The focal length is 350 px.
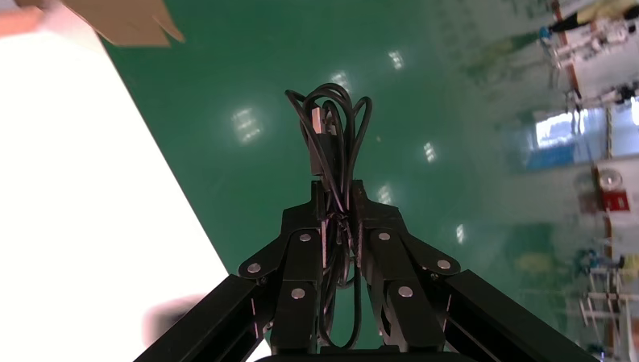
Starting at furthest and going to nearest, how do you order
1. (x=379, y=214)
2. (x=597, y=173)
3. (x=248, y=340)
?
(x=597, y=173)
(x=379, y=214)
(x=248, y=340)

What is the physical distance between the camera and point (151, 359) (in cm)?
6.9

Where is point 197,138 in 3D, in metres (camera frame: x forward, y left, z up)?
(0.533, 0.186, 0.065)

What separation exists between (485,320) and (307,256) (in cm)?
4.9

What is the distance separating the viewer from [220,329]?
0.261 ft

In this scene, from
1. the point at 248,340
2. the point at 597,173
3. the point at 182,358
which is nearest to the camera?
the point at 182,358

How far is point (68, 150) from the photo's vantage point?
345mm

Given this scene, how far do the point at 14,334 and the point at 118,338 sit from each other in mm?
86

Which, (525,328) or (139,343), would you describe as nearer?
(525,328)

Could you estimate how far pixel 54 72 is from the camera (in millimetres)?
345

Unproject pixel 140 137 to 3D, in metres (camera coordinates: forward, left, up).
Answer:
(0.397, 0.204, 0.049)

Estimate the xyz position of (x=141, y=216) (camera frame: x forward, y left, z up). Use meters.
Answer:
(0.385, 0.198, -0.039)

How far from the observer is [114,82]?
0.386 meters

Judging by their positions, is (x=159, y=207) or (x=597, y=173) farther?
(x=597, y=173)

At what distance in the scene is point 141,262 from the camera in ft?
1.242

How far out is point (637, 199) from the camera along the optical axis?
292.9 centimetres

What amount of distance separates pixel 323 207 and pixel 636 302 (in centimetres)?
363.2

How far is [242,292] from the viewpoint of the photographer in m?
0.090

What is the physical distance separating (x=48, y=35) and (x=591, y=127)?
387.8 centimetres

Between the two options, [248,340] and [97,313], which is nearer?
[248,340]

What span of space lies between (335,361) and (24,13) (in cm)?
43.1

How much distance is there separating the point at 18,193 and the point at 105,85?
0.139 meters

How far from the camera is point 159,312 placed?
38.6 cm
